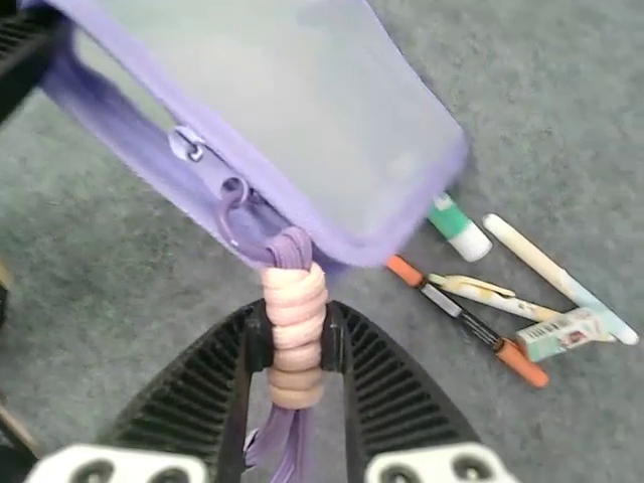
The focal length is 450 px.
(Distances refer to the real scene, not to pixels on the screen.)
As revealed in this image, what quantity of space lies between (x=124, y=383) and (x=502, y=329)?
24.8cm

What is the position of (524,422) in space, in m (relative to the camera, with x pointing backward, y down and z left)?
(-0.315, 0.124, -0.133)

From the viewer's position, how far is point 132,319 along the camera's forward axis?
0.915ft

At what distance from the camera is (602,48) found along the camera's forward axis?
12.96 inches

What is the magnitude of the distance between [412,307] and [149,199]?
182 millimetres

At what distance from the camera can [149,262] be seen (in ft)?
0.922

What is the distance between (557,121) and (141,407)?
329 millimetres

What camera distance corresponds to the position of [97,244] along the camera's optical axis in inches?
10.89

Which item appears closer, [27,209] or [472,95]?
[27,209]

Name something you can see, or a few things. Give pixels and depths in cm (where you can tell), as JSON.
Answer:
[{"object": "orange-tipped pen", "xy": [476, 327], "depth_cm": 30.2}, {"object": "long white pen", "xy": [553, 278], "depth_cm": 31.3}, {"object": "zip slider", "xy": [186, 144]}, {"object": "green-capped stick", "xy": [459, 226], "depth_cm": 29.6}]

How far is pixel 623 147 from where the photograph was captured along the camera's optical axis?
0.330m

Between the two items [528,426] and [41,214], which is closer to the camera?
[41,214]

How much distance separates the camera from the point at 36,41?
136 mm

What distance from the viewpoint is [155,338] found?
0.922ft

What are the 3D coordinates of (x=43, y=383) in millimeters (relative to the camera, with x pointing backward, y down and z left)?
(-271, 84, 172)

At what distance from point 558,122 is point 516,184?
55 millimetres

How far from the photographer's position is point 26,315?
10.64 inches

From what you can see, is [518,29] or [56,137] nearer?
[56,137]
